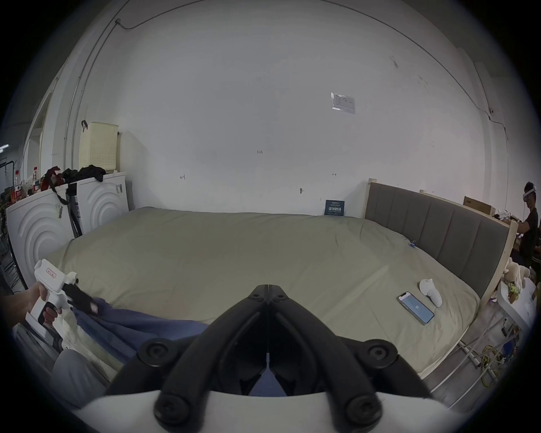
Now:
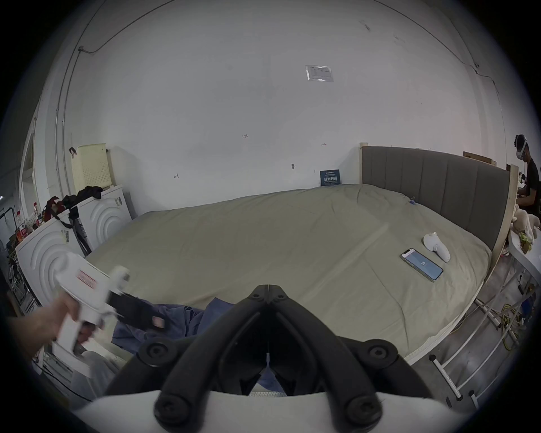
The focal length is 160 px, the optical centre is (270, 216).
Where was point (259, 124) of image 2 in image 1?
[276, 143]
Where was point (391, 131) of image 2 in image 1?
[400, 171]
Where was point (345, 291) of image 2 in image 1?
[345, 328]
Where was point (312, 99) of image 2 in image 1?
[331, 128]
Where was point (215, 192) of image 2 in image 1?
[219, 201]
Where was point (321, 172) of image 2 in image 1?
[327, 201]
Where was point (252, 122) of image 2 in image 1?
[269, 139]
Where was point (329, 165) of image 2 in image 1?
[336, 196]
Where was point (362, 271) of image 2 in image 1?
[361, 310]
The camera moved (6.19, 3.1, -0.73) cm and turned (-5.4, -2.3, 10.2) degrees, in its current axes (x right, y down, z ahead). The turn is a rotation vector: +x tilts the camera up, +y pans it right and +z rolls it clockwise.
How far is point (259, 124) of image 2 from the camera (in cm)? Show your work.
Match in image 1: (276, 143)
Lens distortion: too large to triangulate
Depth by eye ~ 107.3 cm
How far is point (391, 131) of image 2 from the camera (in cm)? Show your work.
Match in image 1: (400, 171)
Lens distortion: too large to triangulate
Depth by eye ~ 109.5 cm
